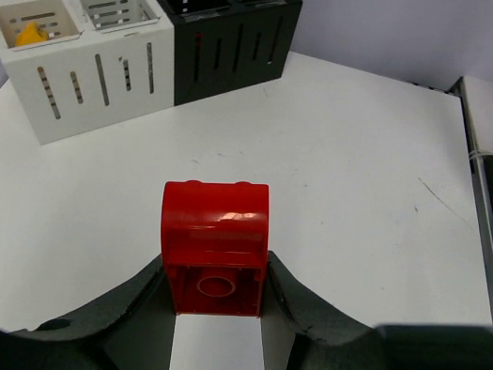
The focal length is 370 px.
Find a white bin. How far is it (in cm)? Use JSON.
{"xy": [101, 71], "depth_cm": 42.8}
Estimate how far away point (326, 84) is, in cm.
61.1
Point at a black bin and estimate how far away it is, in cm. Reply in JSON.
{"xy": [233, 29], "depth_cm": 47.2}
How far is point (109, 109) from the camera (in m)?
0.480
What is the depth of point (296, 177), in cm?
50.2
